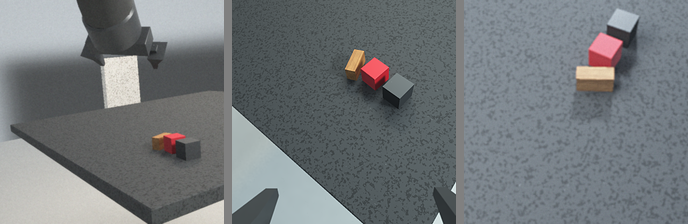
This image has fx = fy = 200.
With the gripper as reference, the cube at pixel [374, 73] sits to the right.
Taken left-right from the claw, the block at pixel [397, 90] is located 2.9 in to the right.
For the arm to point straight at the cube at pixel [374, 73], its up/down shift in the gripper's own frame is 0.3 in up.
In this image, the depth of the block at pixel [397, 90] is roughly 13.1 in.
The remaining forward travel before the fingers are even with the cube at pixel [374, 73] is 10.8 in.
